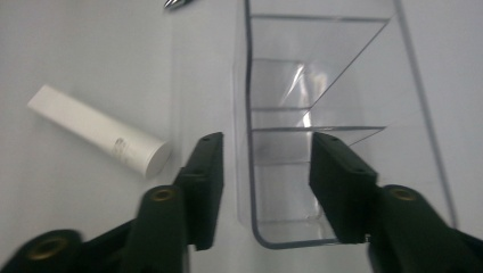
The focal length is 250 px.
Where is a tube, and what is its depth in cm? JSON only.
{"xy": [96, 133], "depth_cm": 15.2}
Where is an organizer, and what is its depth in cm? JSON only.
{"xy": [342, 73], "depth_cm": 20.5}
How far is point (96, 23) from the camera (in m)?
0.20
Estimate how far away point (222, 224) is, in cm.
16.5
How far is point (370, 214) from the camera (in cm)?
7.2
